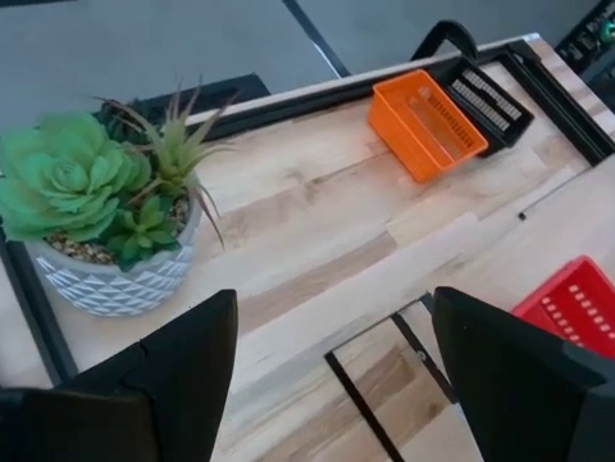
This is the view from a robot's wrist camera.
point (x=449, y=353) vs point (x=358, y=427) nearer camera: Point (x=449, y=353)
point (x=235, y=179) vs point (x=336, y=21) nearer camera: Point (x=235, y=179)
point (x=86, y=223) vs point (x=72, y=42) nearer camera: Point (x=86, y=223)
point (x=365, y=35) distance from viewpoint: 215.0 centimeters
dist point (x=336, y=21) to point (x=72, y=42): 124.5 centimeters
